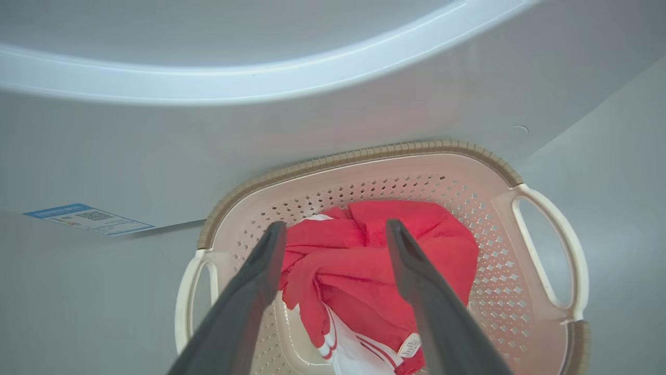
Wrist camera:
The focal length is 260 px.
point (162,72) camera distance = 17.0 centimeters
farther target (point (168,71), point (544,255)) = Point (544,255)
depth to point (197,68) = 17.4 centimeters
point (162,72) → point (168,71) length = 0.4 centimeters
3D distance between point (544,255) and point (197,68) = 49.6 centimeters
